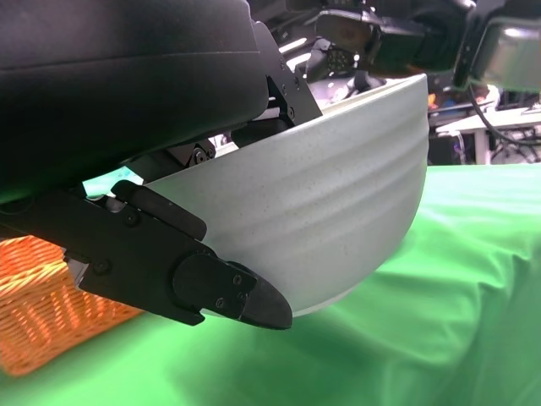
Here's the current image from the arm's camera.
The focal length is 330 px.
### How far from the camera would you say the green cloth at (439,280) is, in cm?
29.7 cm

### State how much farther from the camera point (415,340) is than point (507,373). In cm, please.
3.5 cm

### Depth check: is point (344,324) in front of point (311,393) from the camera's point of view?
no

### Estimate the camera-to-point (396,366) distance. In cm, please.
20.8 cm

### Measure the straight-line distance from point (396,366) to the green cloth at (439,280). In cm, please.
11.9 cm

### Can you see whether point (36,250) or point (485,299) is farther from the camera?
point (36,250)

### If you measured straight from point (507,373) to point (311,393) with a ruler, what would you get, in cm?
11.7 cm

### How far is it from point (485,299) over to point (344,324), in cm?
11.5 cm

